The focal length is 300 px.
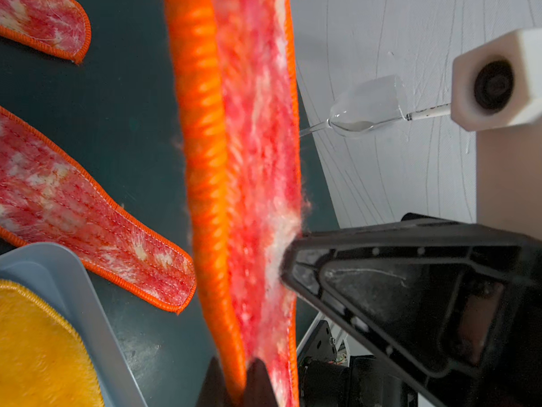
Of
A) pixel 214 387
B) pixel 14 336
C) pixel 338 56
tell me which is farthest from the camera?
pixel 338 56

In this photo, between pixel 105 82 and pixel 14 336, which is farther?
pixel 105 82

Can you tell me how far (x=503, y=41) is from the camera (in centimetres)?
11.2

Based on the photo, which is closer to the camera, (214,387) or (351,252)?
(214,387)

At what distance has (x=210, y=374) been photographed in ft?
0.272

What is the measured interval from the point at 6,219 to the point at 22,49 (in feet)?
0.405

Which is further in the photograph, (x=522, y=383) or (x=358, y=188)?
(x=358, y=188)

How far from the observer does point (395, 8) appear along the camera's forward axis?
0.511 meters

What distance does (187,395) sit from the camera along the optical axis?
0.287 m

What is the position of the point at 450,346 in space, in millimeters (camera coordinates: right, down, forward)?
(64, 48, 116)

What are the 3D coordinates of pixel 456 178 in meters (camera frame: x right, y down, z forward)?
(0.310, -0.039, 0.549)

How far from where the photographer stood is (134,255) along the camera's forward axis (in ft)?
0.834

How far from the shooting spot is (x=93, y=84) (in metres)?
0.252

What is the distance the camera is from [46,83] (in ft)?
0.724

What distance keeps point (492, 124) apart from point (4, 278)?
0.275 m

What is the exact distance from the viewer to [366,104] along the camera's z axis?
42.1 centimetres

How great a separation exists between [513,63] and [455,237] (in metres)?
0.057

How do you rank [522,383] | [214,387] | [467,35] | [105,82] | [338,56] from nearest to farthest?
[214,387] < [522,383] < [105,82] < [467,35] < [338,56]

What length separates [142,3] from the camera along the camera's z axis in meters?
0.311

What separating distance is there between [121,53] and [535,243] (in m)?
0.326

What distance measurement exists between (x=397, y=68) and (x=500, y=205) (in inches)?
18.32

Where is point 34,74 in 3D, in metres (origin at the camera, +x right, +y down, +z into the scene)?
(-0.184, -0.093, 0.215)
